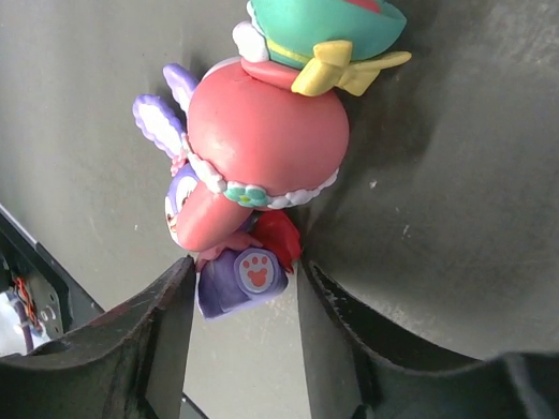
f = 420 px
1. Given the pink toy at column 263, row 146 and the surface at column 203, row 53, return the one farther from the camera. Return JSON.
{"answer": "surface at column 203, row 53"}
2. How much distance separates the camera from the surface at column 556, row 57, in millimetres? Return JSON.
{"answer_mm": 87}
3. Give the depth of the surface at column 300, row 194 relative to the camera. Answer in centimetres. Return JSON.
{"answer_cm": 10.3}
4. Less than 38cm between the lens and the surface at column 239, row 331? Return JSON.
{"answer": true}
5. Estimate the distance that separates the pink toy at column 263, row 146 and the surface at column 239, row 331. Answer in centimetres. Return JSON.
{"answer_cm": 12.4}
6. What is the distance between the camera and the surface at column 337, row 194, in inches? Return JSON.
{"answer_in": 5.2}
